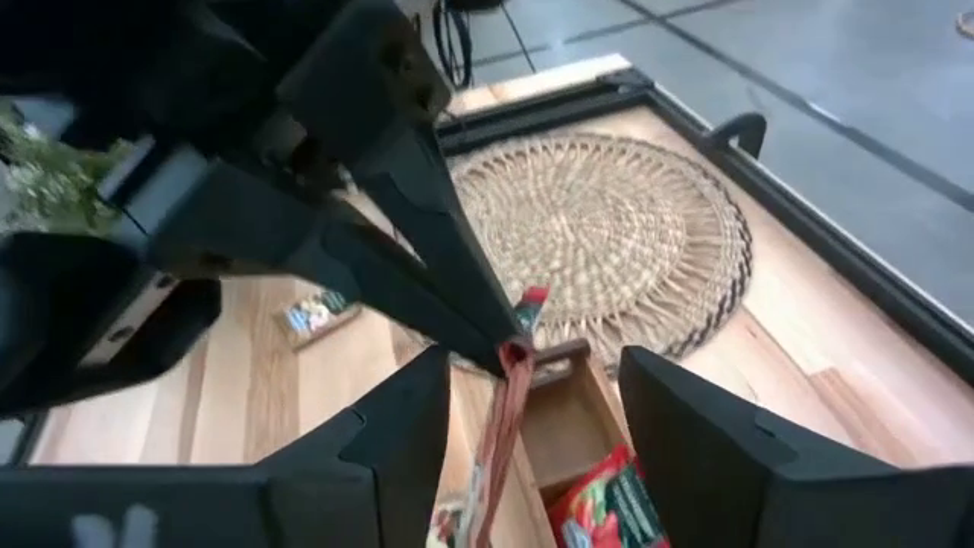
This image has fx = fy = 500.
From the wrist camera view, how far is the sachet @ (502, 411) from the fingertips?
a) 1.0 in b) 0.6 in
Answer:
b
